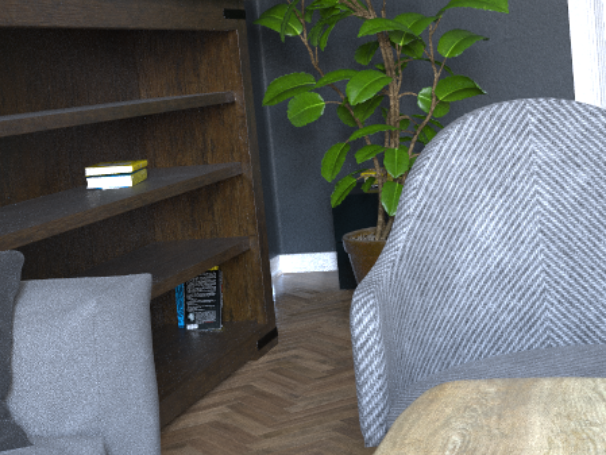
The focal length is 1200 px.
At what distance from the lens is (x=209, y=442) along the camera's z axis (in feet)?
9.87

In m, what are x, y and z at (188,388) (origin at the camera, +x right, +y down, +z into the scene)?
(-0.31, 0.43, 3.26)

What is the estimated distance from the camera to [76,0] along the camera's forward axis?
9.05 feet

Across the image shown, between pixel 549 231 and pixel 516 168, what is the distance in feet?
0.39

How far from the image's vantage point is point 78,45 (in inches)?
141

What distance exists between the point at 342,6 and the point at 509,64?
45.6 inches

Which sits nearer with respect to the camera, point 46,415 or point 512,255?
point 46,415

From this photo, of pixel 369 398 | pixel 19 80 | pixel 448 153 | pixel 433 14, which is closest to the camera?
pixel 369 398

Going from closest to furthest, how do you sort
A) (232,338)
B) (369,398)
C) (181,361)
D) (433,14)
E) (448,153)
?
(369,398), (448,153), (181,361), (232,338), (433,14)

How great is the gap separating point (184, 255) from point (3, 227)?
1.05 meters

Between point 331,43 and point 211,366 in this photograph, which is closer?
point 211,366

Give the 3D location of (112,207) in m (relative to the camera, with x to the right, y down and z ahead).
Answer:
(-0.46, -0.05, 2.96)

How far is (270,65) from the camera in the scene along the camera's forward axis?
5.28m

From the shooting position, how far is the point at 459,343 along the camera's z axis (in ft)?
6.29

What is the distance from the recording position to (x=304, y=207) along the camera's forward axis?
210 inches

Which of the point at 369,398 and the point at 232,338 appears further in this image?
the point at 232,338

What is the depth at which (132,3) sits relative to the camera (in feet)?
10.0

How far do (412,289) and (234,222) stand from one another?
214 centimetres

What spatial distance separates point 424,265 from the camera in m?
1.87

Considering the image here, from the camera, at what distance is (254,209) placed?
3855 mm

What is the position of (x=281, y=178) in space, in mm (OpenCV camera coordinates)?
(-95, -217, 5347)

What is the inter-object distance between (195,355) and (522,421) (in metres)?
2.50

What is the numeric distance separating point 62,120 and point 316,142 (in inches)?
103
